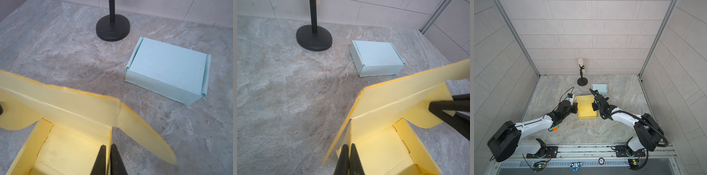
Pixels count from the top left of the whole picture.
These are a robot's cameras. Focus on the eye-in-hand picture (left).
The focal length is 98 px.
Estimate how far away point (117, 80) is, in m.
0.26
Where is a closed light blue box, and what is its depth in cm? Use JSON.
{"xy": [168, 69], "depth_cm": 20.8}
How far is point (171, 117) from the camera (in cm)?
21.0
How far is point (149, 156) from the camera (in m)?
0.18
